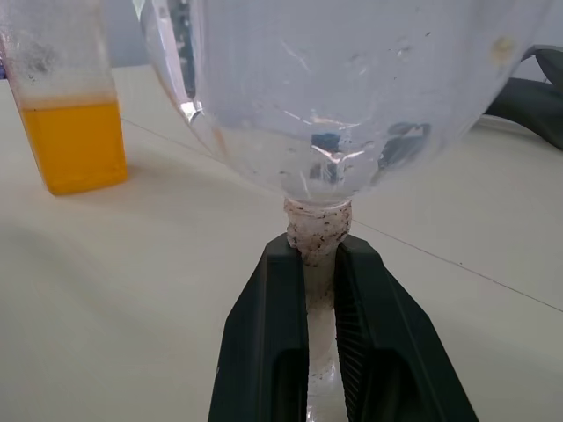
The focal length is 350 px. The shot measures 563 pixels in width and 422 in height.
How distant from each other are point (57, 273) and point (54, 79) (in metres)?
0.125

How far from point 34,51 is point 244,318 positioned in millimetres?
225

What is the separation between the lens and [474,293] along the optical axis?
17.0cm

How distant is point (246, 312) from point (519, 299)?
16.1 cm

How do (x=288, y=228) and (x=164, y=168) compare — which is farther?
(x=164, y=168)

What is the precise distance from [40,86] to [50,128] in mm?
26

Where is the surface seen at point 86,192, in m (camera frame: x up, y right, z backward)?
(0.013, -0.136, -0.242)

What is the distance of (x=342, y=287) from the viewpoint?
0.077 metres

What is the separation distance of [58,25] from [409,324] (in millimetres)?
242

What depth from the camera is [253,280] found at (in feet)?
0.235

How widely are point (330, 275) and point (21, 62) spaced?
22.6 cm

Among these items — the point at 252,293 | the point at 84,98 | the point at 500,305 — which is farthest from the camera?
the point at 84,98

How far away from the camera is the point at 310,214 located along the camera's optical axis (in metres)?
0.076

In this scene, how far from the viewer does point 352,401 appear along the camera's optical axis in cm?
7.1

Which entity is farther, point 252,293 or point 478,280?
point 478,280

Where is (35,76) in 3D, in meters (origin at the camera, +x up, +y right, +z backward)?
(0.082, -0.148, -0.207)

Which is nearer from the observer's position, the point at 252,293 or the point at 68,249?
the point at 252,293

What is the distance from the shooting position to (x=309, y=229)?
0.078 metres

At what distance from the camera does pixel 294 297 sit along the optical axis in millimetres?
66

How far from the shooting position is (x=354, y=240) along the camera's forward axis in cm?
8.4

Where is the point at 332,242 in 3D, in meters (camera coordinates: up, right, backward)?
(-0.007, 0.012, -0.080)

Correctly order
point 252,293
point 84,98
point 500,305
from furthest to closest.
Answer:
point 84,98 > point 500,305 > point 252,293

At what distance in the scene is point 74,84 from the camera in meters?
0.220
